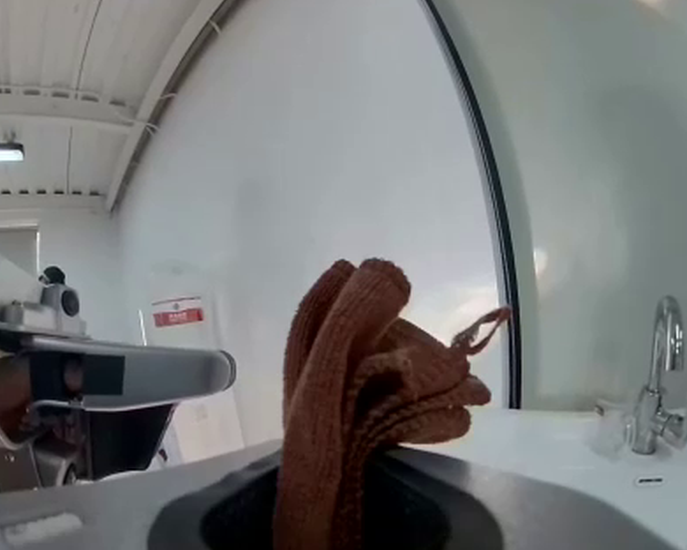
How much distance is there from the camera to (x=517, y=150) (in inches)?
23.61

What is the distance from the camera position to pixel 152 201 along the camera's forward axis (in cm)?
185.6

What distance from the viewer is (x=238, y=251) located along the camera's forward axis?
3.399ft

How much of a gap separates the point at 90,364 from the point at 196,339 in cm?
106.1

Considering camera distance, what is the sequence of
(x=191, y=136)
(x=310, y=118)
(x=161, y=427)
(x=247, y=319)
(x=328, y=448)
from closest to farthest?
(x=328, y=448) < (x=161, y=427) < (x=310, y=118) < (x=247, y=319) < (x=191, y=136)

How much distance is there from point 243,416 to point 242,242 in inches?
30.21

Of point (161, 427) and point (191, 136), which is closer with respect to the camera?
point (161, 427)

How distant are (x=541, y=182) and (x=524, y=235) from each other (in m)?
0.139

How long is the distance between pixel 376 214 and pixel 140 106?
7.555ft

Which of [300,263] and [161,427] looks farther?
[300,263]

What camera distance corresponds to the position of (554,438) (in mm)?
364

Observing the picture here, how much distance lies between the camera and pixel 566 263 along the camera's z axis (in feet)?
1.734

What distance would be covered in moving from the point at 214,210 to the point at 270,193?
43.7 cm

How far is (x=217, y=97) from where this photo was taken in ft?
3.975

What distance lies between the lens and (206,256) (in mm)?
1214

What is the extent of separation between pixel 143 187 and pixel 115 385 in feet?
9.121

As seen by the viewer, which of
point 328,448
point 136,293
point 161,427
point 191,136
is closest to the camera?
point 328,448

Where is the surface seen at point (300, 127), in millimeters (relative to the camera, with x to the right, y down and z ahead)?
(-135, -490, 828)

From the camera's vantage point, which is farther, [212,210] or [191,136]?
[191,136]

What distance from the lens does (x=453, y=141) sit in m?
0.547

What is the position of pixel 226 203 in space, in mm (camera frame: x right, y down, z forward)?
(-511, -325, 1103)

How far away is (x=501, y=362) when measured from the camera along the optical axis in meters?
0.480

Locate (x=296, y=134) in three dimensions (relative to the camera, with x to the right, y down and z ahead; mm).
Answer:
(-148, -469, 836)
